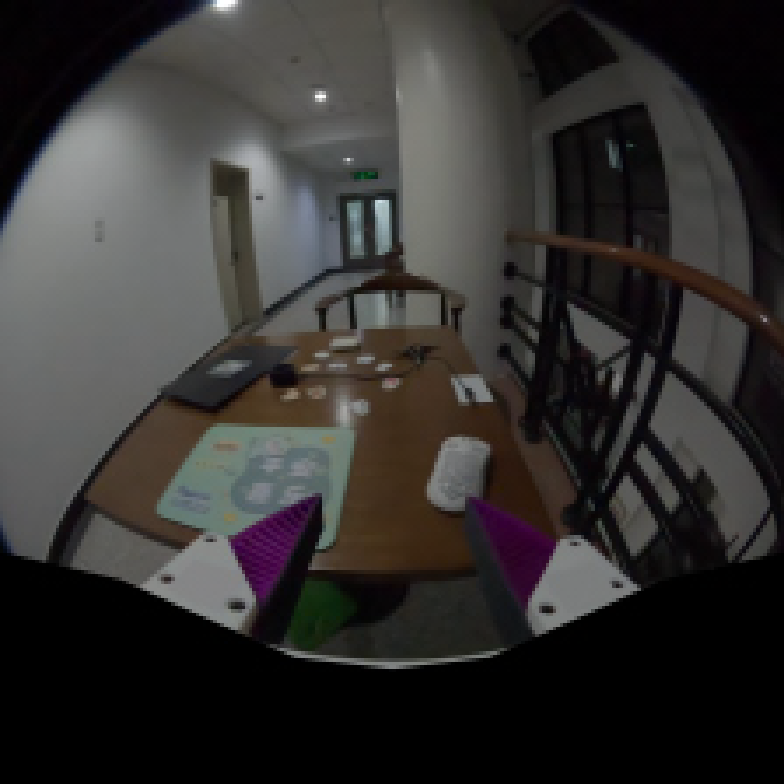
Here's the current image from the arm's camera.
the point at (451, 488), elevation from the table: 2.5 centimeters.
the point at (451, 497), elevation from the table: 2.0 centimeters.
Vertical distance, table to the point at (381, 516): 0.0 centimeters.
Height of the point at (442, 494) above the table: 2.0 centimeters.
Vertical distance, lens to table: 27.9 centimeters.
